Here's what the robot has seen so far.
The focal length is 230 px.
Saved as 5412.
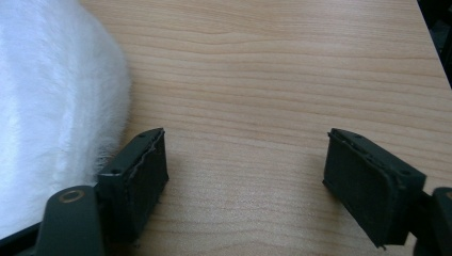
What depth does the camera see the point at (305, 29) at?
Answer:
15.5 centimeters
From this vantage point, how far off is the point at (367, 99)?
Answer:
12.6 centimeters
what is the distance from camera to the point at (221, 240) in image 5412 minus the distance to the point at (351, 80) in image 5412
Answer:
-3.6 centimeters
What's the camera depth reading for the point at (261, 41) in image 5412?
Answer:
14.8 centimeters
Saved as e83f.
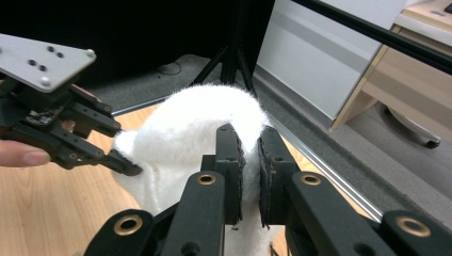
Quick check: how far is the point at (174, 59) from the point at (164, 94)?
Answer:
30.3 centimeters
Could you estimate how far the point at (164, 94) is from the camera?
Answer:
157.2 centimeters
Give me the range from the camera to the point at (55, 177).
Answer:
39.1 centimeters
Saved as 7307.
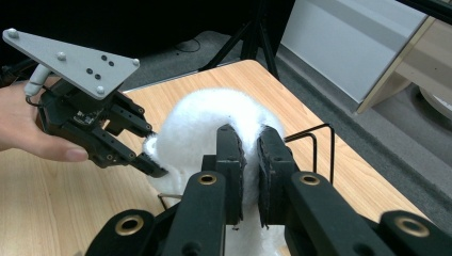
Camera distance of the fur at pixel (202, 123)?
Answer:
14.7 centimeters
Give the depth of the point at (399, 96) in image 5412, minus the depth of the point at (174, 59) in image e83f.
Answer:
-156.7 centimeters
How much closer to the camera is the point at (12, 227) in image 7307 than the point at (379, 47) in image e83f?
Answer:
81.4 centimeters
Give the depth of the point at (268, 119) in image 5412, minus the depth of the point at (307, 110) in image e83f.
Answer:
-143.6 centimeters
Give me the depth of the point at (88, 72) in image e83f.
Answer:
137.2 centimeters
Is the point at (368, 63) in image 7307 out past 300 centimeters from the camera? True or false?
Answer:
false
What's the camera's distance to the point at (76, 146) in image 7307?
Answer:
22.1 centimeters
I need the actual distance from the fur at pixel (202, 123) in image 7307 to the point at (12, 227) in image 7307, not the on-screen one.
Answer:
32.3 centimeters
